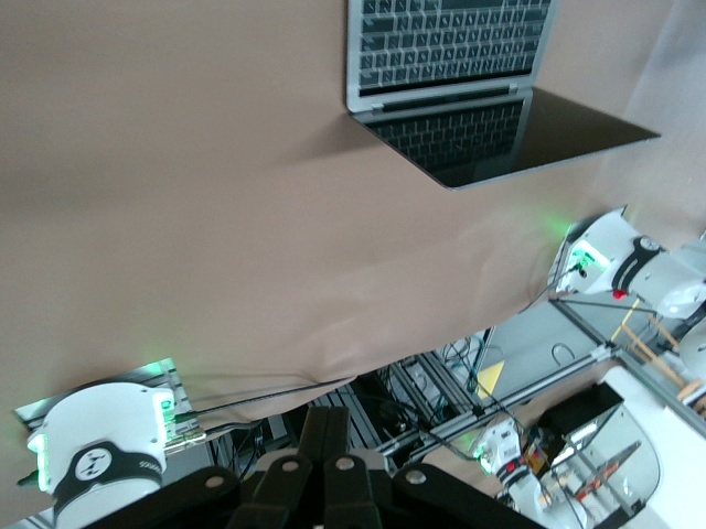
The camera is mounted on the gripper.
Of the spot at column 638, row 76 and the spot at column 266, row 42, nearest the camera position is the spot at column 266, row 42.
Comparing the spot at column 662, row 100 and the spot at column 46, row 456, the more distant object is the spot at column 662, row 100.
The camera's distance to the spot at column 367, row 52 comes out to 48 cm.
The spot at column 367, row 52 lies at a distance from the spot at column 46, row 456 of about 65 cm.
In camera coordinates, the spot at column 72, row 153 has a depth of 41 cm.
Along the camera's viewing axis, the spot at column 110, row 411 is 57 cm out.
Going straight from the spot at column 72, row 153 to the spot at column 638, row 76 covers 85 cm.
